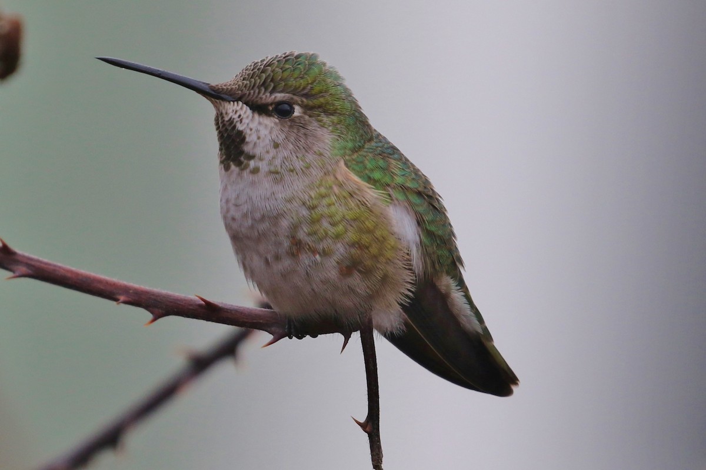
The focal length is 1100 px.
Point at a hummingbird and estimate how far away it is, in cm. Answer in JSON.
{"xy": [340, 218], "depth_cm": 21.2}
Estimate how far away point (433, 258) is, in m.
0.231
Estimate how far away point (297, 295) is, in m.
0.214
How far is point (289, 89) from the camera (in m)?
0.212
